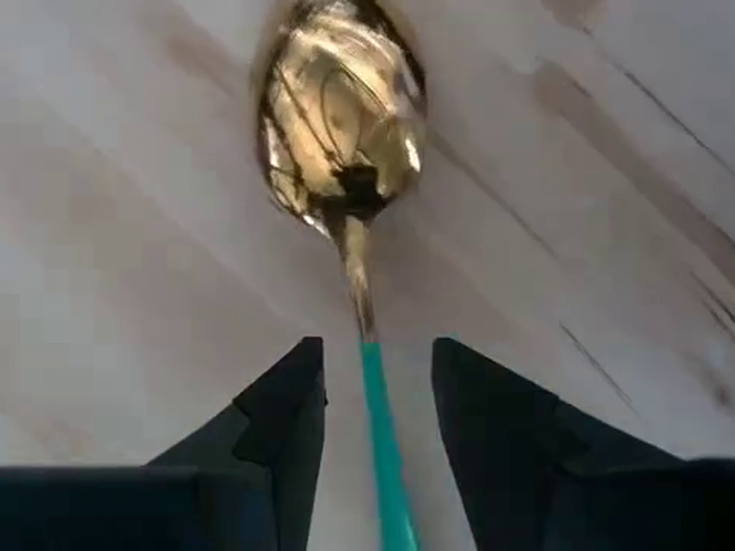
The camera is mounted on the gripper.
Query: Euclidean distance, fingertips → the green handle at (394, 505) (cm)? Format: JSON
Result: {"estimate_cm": 5.8}
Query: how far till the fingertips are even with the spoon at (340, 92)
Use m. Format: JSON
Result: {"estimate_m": 0.025}
